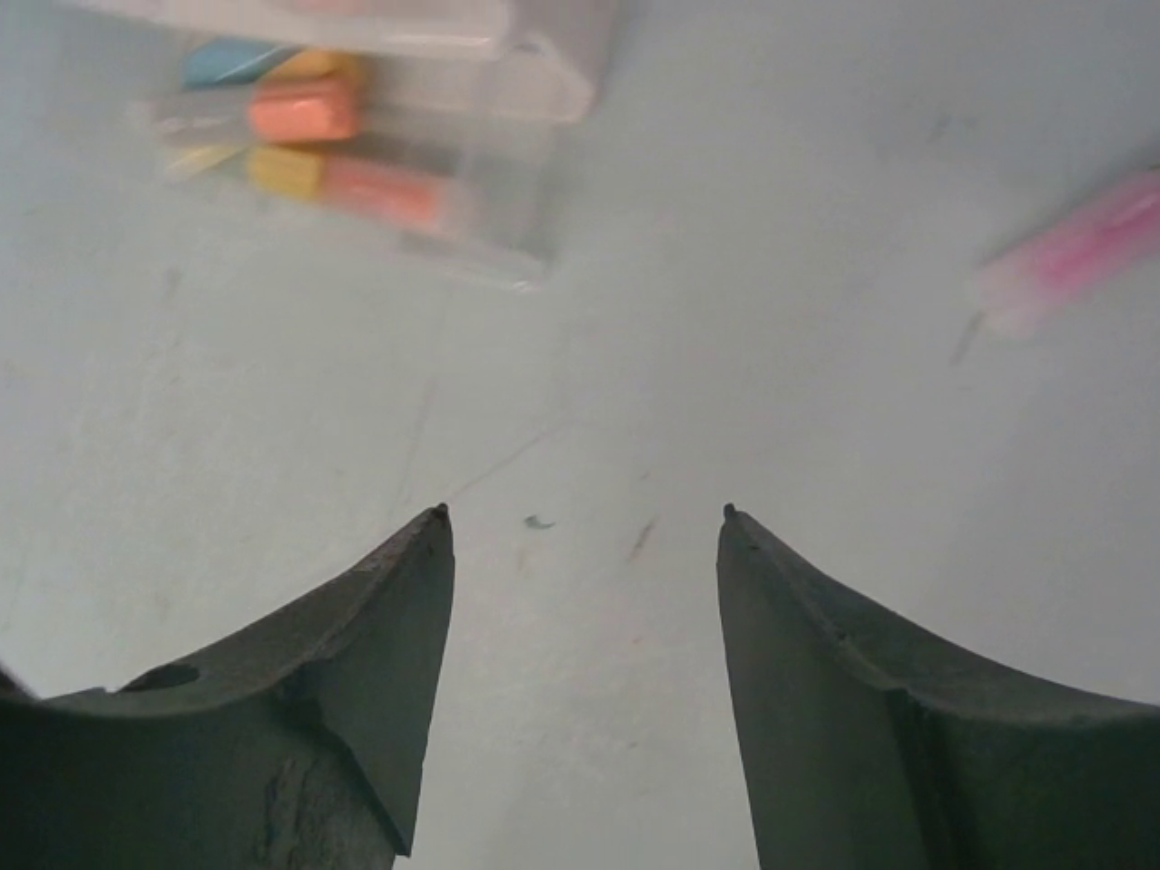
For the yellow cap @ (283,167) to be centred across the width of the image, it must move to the right.
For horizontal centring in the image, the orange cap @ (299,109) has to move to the right.
